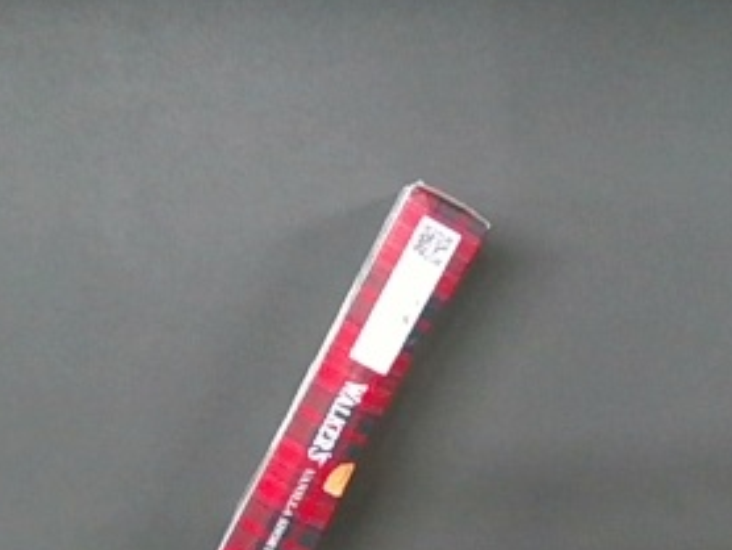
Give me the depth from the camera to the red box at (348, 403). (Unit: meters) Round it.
0.48 m.
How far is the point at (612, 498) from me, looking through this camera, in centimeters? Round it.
56 cm.
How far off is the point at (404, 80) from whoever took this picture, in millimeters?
552 mm.
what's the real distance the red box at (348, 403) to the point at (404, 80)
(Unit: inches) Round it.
7 in.
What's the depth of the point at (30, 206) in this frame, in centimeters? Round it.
55 cm.
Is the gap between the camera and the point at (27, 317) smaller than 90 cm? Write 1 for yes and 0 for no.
1
